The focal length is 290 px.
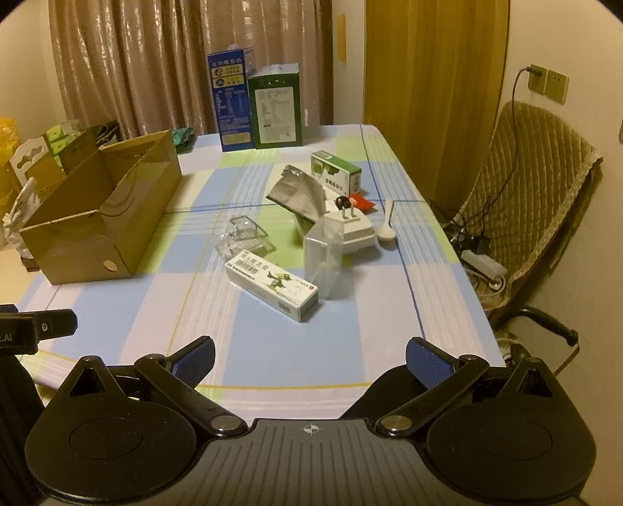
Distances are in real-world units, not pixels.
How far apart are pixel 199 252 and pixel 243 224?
9.0 centimetres

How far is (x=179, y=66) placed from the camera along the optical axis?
1.235 metres

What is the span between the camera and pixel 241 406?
271 mm

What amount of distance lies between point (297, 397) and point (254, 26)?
1721mm

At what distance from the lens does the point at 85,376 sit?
64mm

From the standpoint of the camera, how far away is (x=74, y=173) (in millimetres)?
453

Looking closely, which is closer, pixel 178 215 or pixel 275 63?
pixel 178 215

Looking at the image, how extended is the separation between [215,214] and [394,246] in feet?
1.062

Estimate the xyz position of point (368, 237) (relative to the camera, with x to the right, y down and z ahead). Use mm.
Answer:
(77, -43, 385)

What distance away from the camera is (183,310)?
0.362 m

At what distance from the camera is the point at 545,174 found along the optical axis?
55.7 centimetres

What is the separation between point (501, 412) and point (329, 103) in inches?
68.65

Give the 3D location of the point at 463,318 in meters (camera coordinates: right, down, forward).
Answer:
(0.194, 0.062, 0.333)

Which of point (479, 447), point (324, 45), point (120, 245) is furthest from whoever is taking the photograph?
point (324, 45)

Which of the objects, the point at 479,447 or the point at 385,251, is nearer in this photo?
the point at 479,447

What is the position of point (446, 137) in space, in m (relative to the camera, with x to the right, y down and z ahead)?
(0.476, -0.465, 0.871)

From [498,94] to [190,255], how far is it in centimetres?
108.3

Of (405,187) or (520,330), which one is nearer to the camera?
(405,187)

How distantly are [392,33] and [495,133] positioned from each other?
461 mm

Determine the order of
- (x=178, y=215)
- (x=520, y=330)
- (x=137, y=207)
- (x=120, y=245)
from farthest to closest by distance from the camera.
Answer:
(x=520, y=330) > (x=178, y=215) > (x=137, y=207) > (x=120, y=245)

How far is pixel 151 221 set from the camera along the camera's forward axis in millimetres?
477

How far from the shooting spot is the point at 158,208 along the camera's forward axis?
1.666 ft

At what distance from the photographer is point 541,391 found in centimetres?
6.1
